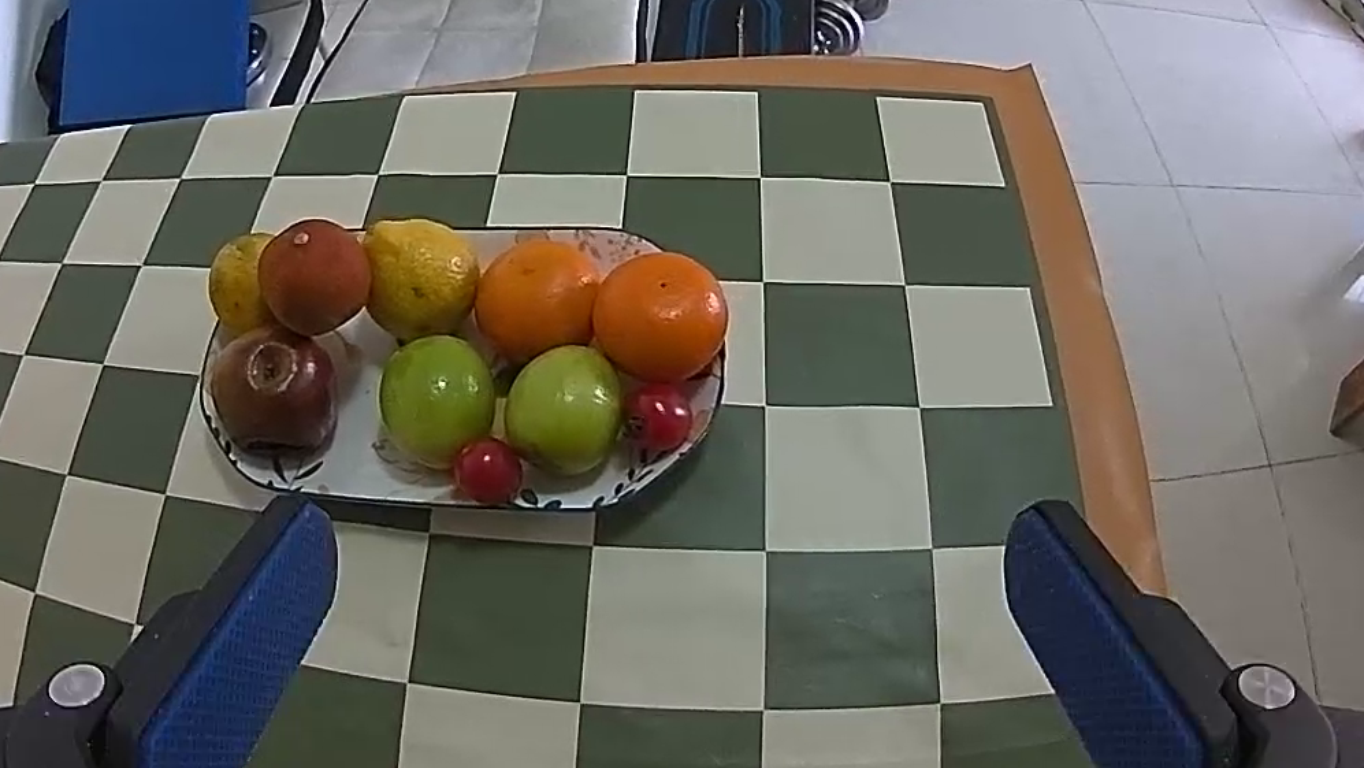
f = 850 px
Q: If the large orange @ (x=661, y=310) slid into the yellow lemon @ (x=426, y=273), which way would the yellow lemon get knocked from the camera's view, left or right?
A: Left
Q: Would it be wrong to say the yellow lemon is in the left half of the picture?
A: No
